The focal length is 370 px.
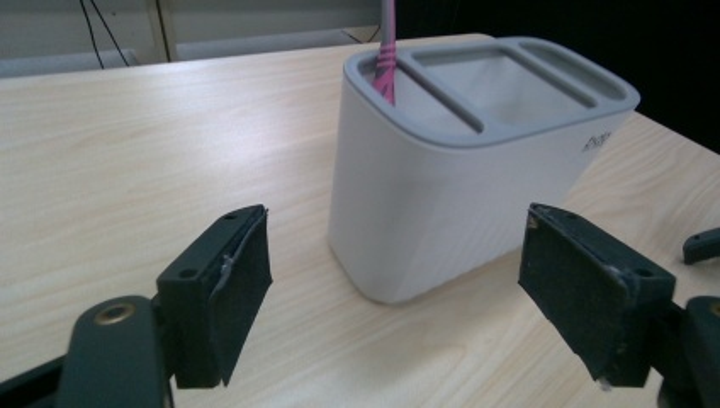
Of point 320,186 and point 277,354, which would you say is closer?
point 277,354

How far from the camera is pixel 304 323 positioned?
19.0 centimetres

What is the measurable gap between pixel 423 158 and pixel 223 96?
0.867 feet

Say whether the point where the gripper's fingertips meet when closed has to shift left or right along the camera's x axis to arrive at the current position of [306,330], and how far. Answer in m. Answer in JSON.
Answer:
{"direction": "left", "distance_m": 0.037}

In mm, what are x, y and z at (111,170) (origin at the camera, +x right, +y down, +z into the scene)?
(-166, -22, 244)

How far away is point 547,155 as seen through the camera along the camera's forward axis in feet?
0.532

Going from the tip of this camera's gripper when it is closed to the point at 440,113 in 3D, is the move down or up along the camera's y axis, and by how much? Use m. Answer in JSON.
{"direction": "up", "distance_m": 0.047}

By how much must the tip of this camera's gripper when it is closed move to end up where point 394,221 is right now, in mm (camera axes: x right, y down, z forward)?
(5, 0, 46)

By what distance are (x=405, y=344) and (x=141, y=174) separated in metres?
0.201

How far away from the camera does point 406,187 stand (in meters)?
0.144

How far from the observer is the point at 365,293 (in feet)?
0.656

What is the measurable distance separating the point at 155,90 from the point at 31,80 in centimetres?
9.4

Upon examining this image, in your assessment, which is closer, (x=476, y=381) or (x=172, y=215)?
(x=476, y=381)

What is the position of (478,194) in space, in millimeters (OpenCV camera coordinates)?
(50, -4, 157)

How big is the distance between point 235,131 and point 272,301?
0.159m

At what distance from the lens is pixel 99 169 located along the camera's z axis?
0.244 m

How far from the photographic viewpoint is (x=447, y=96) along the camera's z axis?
152 millimetres

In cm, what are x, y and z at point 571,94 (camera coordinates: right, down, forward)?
(10.6, -5.5, 18.4)

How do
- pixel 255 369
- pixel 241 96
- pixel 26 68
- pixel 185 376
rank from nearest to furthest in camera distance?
pixel 185 376
pixel 255 369
pixel 241 96
pixel 26 68

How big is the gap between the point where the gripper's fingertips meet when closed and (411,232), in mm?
49

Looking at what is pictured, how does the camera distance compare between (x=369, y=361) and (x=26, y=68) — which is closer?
(x=369, y=361)

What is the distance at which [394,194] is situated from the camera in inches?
5.90

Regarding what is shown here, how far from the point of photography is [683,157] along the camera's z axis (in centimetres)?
39.0

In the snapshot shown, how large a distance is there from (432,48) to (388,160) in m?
0.081

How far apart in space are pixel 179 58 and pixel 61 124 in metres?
1.265

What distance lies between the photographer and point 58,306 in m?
0.176

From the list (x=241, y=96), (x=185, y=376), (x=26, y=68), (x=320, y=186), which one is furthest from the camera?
(x=26, y=68)
